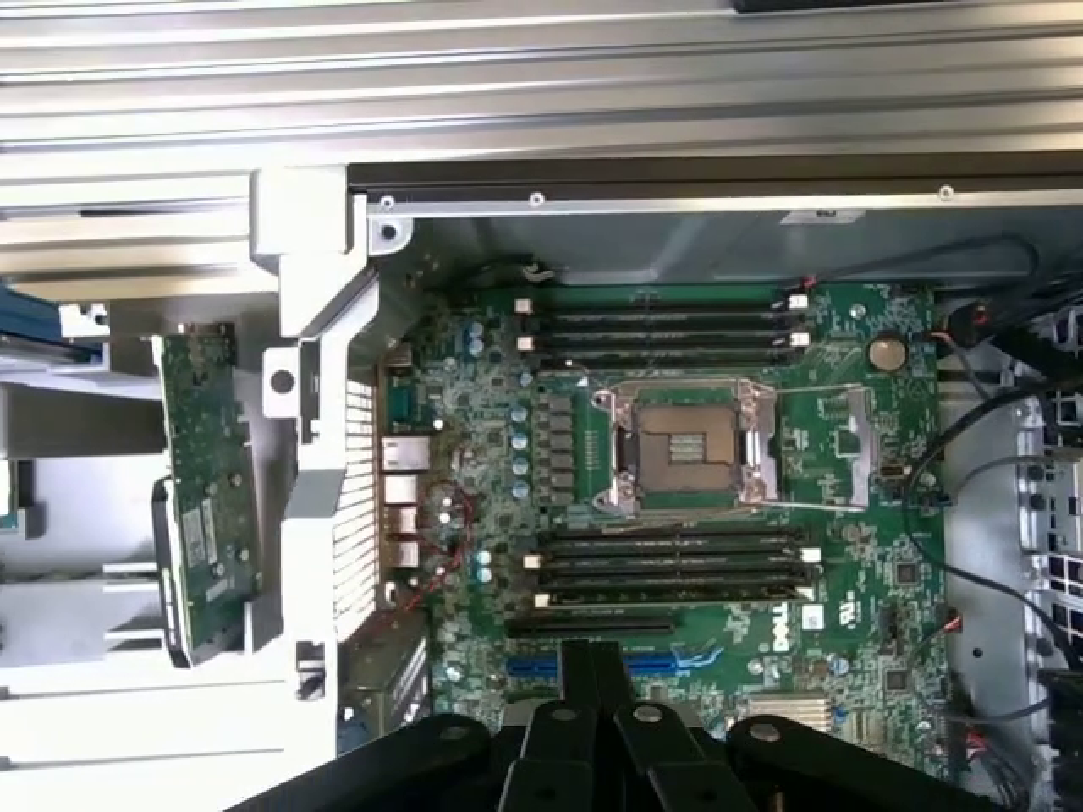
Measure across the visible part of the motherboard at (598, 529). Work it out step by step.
Real size ≈ 27.9 cm
Endpoints: (390, 529), (901, 529)
Size in pixels = 901 - 390 = 511 px
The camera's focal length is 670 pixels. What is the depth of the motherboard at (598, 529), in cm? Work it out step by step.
Distance from the camera = focal length * real size / size in pixels = 670 * 27.9 / 511 = 36.6 cm
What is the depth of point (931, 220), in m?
0.255
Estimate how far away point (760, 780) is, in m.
0.095
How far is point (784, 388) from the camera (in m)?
0.369
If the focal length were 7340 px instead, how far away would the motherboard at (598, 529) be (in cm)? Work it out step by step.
Distance from the camera = focal length * real size / size in pixels = 7340 * 27.9 / 511 = 400.8 cm
